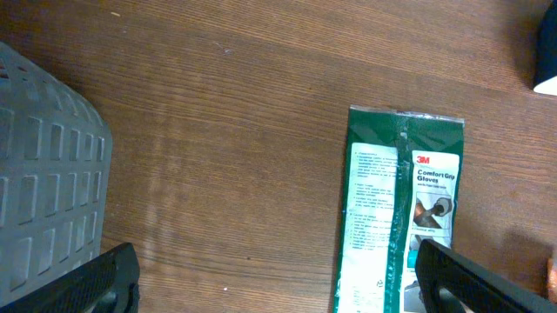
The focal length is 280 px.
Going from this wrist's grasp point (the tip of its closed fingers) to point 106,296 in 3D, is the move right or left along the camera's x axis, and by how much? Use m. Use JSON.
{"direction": "left", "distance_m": 0.049}

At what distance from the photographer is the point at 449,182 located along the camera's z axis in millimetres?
325

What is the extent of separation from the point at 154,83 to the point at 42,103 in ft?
0.46

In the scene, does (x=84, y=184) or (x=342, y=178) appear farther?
(x=342, y=178)

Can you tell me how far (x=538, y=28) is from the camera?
1.179ft

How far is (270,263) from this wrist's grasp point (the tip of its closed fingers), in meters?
0.24

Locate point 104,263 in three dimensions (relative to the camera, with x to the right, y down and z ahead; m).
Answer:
(-0.048, 0.029, 0.077)

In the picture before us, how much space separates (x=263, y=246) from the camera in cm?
31.6

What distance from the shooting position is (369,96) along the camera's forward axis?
1.100ft

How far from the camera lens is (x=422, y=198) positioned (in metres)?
0.32

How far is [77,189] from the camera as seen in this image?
23.7 cm

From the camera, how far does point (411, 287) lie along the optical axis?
0.31 m

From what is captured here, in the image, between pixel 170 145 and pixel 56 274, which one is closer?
pixel 56 274

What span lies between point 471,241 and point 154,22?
0.45m

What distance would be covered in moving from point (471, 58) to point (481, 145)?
0.11 m

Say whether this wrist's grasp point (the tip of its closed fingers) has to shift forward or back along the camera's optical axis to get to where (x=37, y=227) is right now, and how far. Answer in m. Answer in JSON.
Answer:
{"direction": "forward", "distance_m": 0.091}

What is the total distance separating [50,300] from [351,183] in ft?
0.96

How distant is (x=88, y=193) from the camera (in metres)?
0.26

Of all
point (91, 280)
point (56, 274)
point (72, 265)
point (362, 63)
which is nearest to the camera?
point (91, 280)

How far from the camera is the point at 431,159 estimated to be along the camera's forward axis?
1.060 ft

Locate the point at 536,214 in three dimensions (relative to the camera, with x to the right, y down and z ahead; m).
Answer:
(0.320, 0.071, 0.348)

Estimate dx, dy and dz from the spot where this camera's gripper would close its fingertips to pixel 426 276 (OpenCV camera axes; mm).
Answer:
(48, 5, -5)

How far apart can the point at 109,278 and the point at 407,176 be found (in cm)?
31.1

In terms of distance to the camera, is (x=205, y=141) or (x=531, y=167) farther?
(x=531, y=167)

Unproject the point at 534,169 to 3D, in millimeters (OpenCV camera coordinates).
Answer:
(320, 16, 351)

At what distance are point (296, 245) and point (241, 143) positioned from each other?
13.2 centimetres

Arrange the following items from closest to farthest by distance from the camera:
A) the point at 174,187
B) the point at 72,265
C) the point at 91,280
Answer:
1. the point at 91,280
2. the point at 72,265
3. the point at 174,187
